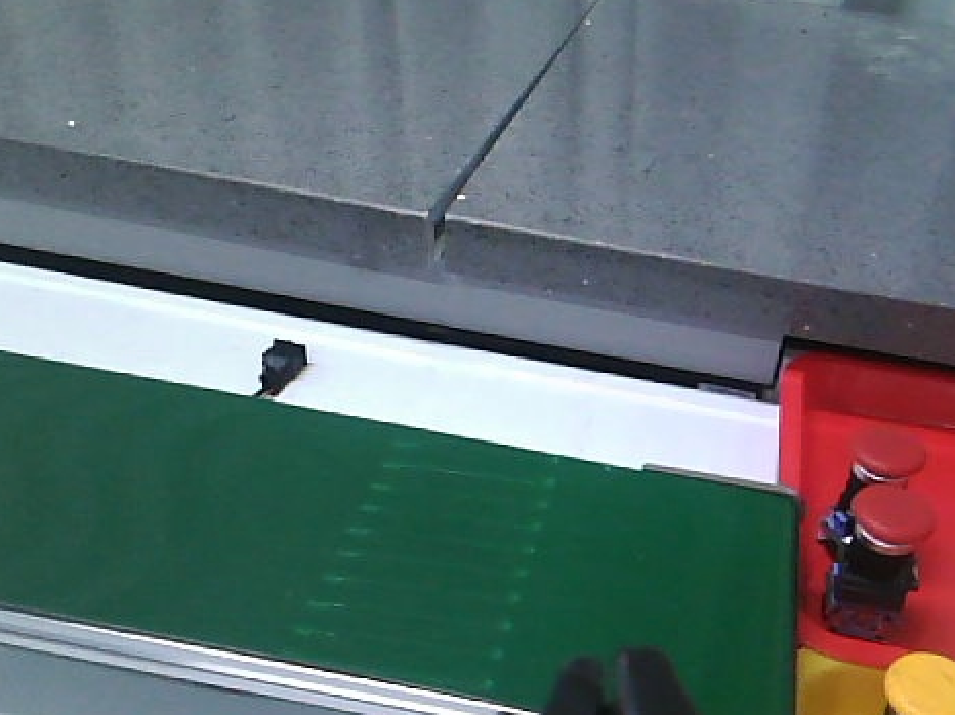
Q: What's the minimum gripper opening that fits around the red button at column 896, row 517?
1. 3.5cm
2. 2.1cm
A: 1. 3.5cm
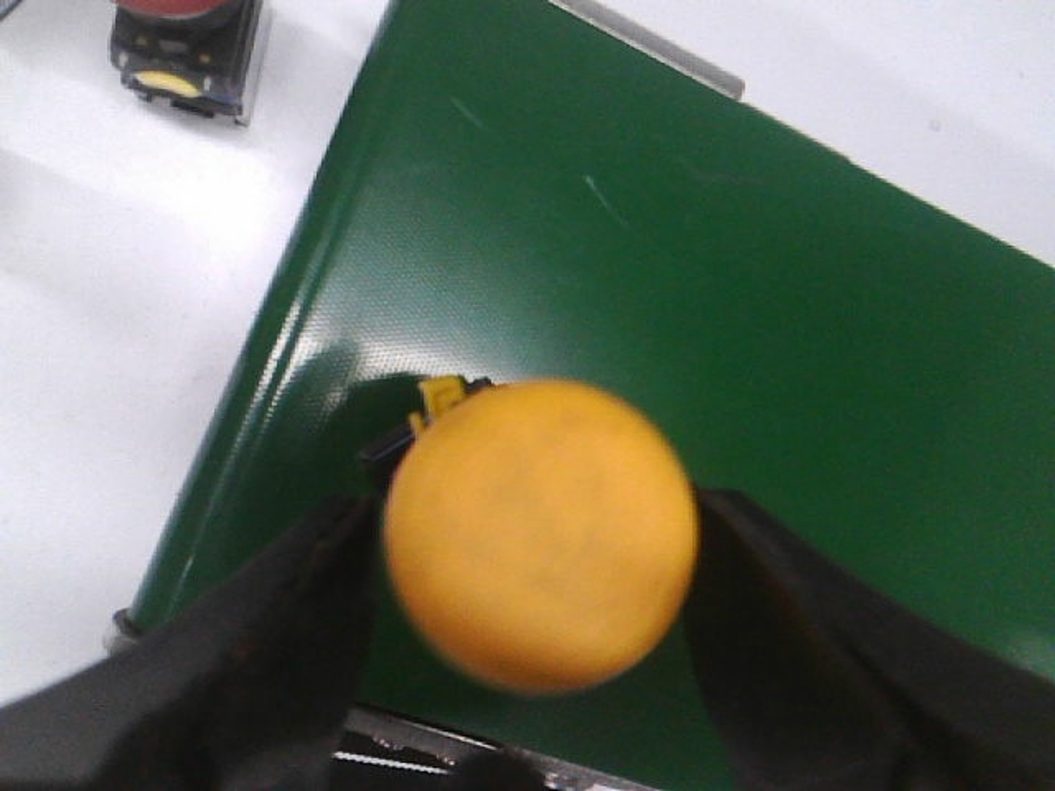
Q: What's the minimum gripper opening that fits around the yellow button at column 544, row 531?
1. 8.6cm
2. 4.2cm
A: 2. 4.2cm
